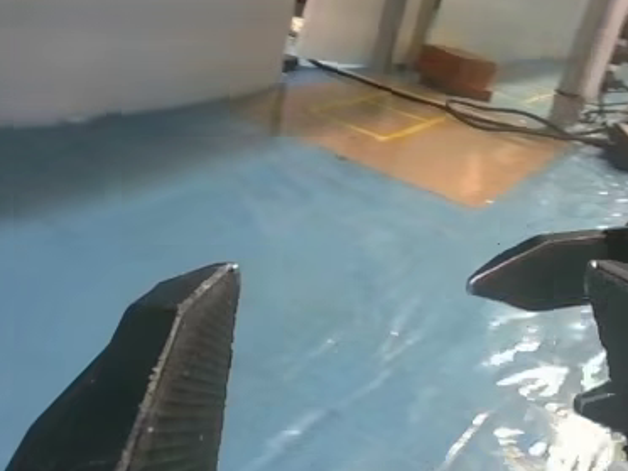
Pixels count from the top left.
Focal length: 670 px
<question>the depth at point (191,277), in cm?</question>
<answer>9.4</answer>
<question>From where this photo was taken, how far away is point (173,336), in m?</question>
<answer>0.079</answer>
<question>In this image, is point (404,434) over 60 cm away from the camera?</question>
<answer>no</answer>
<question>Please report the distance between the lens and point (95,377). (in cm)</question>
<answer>7.5</answer>
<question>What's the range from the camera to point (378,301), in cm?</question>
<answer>44.8</answer>
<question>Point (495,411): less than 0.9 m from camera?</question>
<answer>yes</answer>
